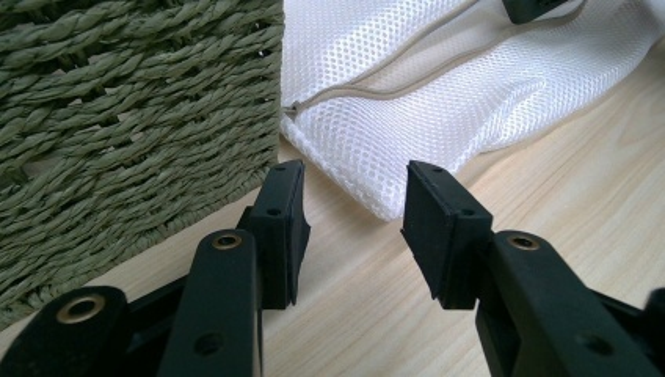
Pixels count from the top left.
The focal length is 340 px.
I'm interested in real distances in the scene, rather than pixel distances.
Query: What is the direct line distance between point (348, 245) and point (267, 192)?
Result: Just about 8.3cm.
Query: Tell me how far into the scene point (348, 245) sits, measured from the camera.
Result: 16.4cm, roughly.
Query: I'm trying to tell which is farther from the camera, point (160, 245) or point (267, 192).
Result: Point (160, 245) is further away.
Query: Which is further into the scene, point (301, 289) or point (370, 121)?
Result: It's point (370, 121).
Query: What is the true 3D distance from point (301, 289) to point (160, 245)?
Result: The distance is about 6.8cm.
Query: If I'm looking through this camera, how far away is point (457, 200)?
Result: Looks like 8.5cm.
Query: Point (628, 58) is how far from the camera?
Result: 24.6cm.
